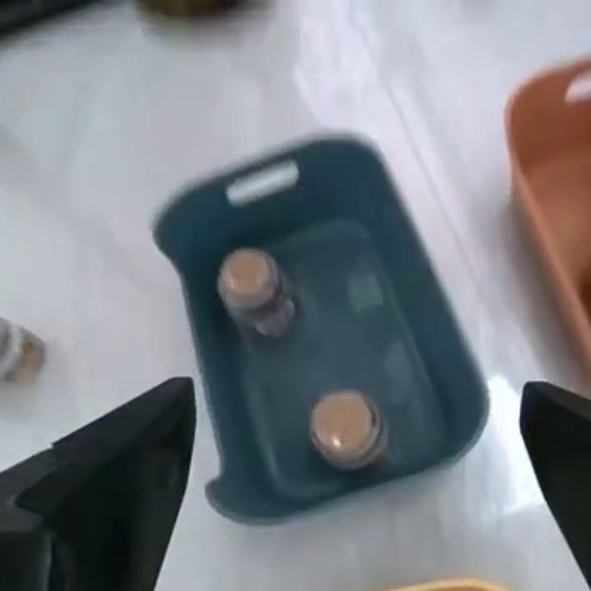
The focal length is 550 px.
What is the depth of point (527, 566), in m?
0.294
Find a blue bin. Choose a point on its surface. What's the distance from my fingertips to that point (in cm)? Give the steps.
Where the fingertips would meet: at (361, 401), depth ≈ 10.9 cm
Blue bin: at (420, 407), depth ≈ 33.4 cm
Ahead = object depth - fingertip depth = 33.4 - 10.9 = 22.5 cm
Right of the fingertips ≈ 5.8 cm
Down from the fingertips ≈ 4.2 cm
Straight-line distance = sqrt(ahead^2 + right^2 + down^2) = sqrt(22.5^2 + 5.8^2 + 4.2^2) = 23.6 cm
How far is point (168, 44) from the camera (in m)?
0.519
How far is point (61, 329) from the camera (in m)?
0.416
